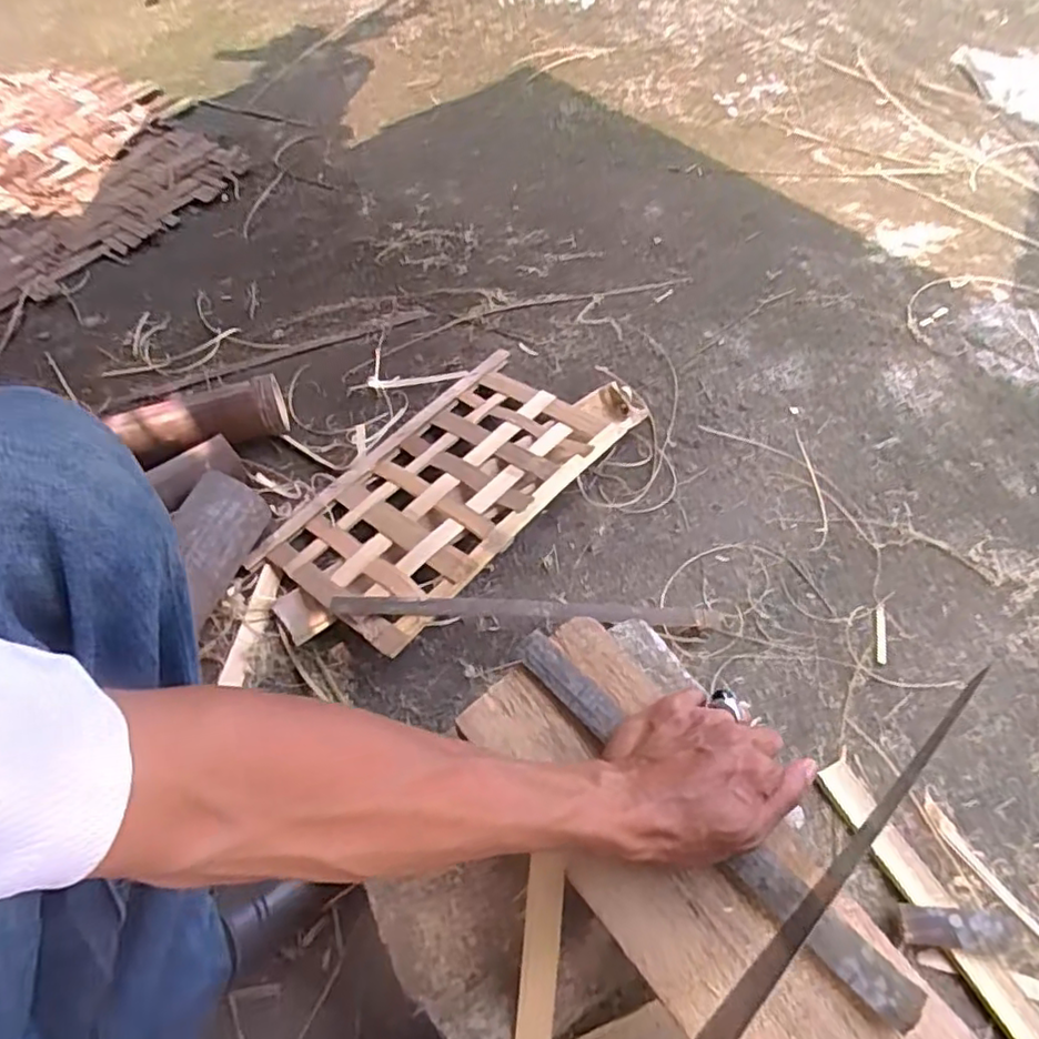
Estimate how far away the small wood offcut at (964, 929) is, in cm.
50.9
